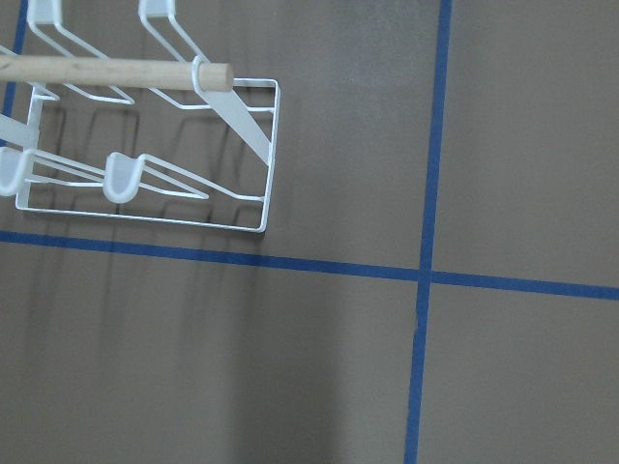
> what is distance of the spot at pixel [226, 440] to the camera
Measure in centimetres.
Close to 37.3 centimetres.
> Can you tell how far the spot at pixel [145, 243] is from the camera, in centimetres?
Somewhere near 39.7 centimetres.
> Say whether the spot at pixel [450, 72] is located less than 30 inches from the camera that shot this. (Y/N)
Y
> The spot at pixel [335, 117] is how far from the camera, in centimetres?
Depth: 38.9 centimetres.
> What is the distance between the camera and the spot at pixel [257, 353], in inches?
Its depth is about 14.8 inches.
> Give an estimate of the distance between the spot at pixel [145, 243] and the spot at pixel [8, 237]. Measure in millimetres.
approx 133 millimetres
